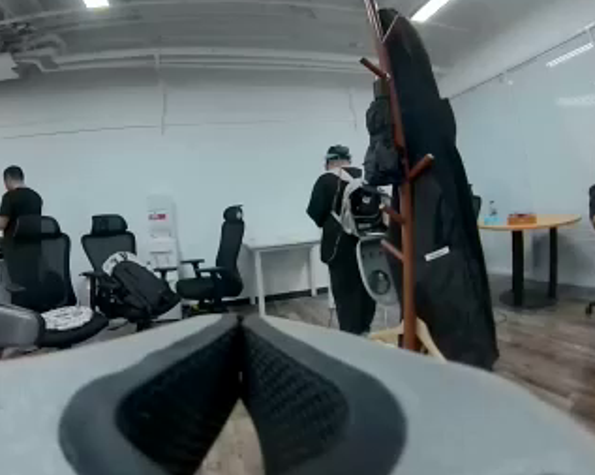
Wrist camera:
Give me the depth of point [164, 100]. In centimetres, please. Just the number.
285
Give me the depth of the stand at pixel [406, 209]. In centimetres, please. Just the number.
78
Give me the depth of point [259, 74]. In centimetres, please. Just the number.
320
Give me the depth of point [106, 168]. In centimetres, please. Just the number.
270
